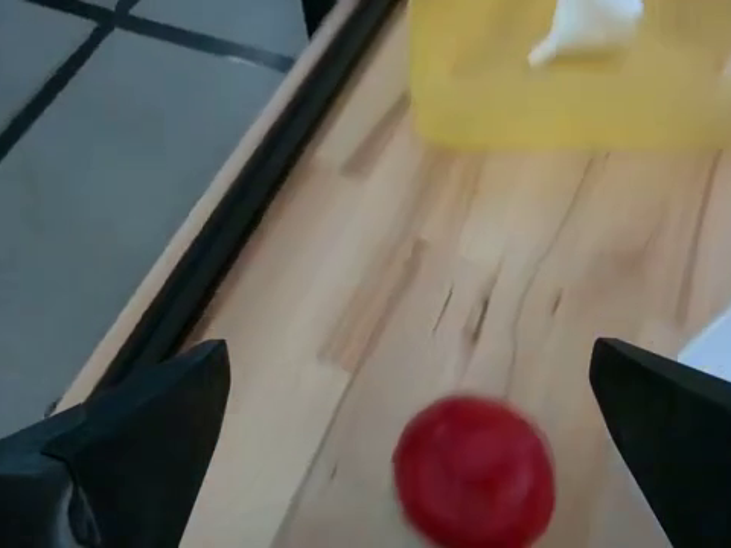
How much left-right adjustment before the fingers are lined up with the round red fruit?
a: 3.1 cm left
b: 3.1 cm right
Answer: b
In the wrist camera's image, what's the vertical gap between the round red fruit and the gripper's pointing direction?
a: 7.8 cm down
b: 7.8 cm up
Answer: a
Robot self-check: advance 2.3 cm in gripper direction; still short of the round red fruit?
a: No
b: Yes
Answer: b
